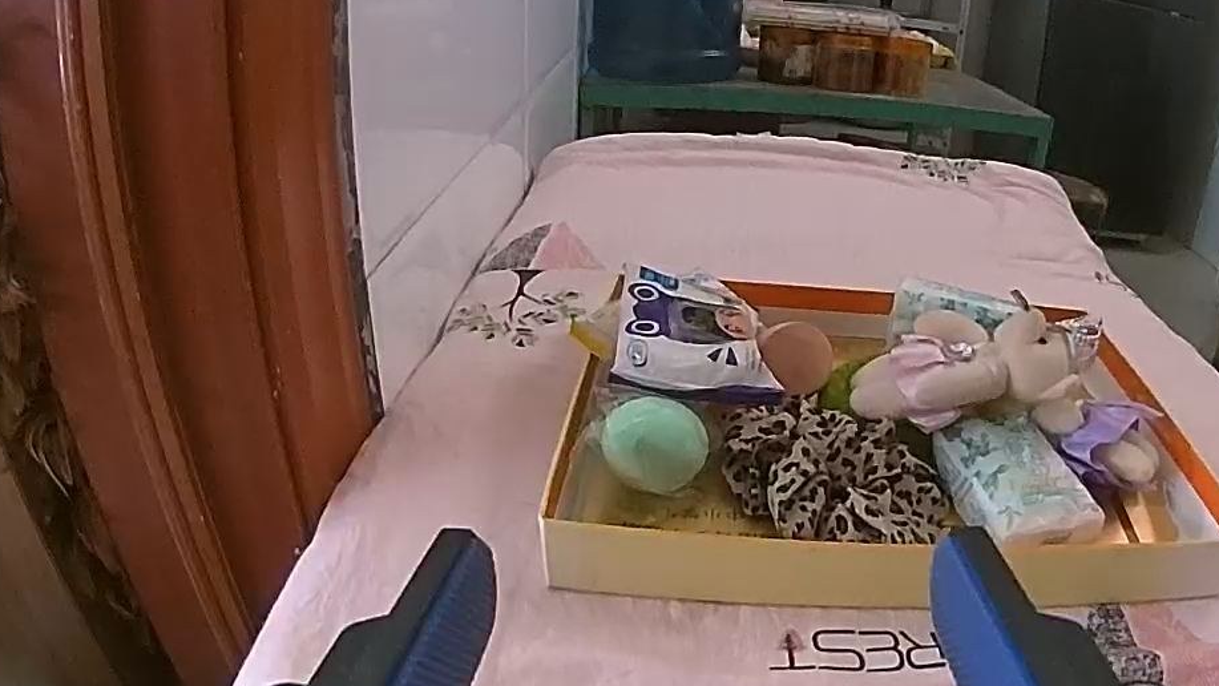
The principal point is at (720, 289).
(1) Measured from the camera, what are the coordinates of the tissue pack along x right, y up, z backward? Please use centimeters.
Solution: [12.7, -6.5, -32.3]
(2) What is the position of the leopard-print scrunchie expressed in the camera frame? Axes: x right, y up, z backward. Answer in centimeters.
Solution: [4.8, -6.1, -33.9]
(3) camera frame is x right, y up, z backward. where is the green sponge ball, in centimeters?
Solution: [-2.4, -4.8, -32.3]
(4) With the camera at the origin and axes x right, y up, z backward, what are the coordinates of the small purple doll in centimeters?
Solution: [18.4, -5.0, -34.0]
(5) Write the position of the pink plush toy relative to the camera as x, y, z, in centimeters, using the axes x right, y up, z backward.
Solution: [11.4, -1.8, -35.3]
